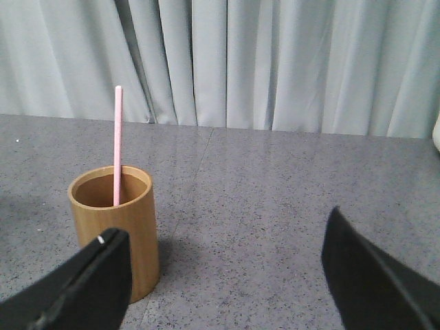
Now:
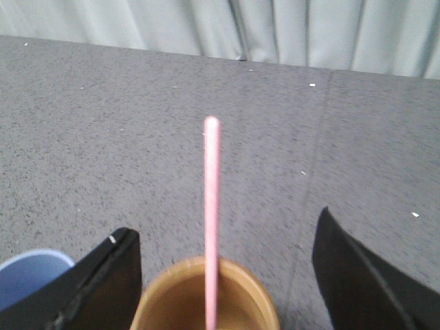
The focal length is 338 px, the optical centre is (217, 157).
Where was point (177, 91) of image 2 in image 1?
[98, 140]
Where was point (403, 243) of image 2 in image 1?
[249, 204]
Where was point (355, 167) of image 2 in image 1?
[224, 172]
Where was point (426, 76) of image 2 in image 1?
[272, 129]
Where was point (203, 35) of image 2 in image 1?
hidden
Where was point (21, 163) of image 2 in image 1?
out of view
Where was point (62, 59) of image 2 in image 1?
[0, 124]
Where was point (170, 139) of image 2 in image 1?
[91, 165]
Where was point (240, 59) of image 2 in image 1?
[149, 122]
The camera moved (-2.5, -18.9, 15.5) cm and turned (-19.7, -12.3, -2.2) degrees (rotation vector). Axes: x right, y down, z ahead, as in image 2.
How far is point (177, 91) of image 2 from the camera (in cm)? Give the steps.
Match in image 1: (98, 140)
Lens distortion: small
With the camera's turn undone = (98, 140) rotated by (19.7, 12.3, 2.2) degrees = (172, 17)
Parallax in y = 17 - 91 = -74 px
Pixels from centre = 17 - 157 = -140 px
Depth = (focal length · move down - pixels from centre · move ahead) / parallax = (338 · (-18.9) - (-140) · 15.5) / (-74) = (-6388.2 - (-2170)) / (-74) = -4218.2 / (-74) = 57.0 cm
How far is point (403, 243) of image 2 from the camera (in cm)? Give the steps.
Match in image 1: (249, 204)
Lens distortion: small
With the camera's turn undone = (249, 204) rotated by (19.7, 12.3, 2.2) degrees = (327, 88)
Parallax in y = 88 - 243 = -155 px
Pixels from centre = 88 - 157 = -69 px
Depth = (focal length · move down - pixels from centre · move ahead) / parallax = (338 · (-18.9) - (-69) · 15.5) / (-155) = (-6388.2 - (-1069.5)) / (-155) = -5318.7 / (-155) = 34.3 cm
